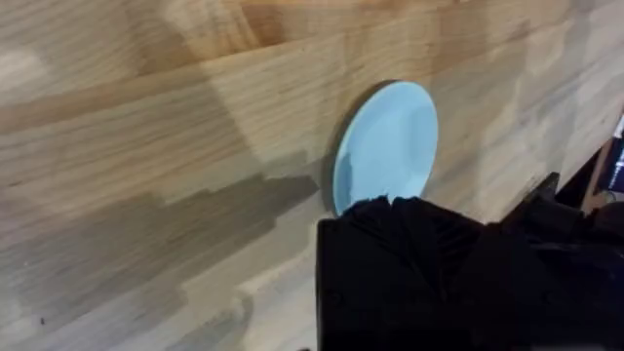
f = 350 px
Q1. i need the depth for the spot at (295, 146)
A: 36.4 centimeters B: 64.4 centimeters C: 20.5 centimeters D: 113.9 centimeters
A1. C

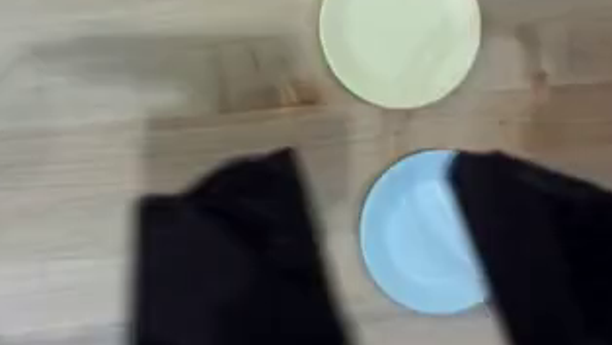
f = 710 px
Q2. i need the depth for the spot at (363, 80)
A: 145.0 centimeters B: 85.5 centimeters C: 50.4 centimeters D: 246.0 centimeters
A2. C

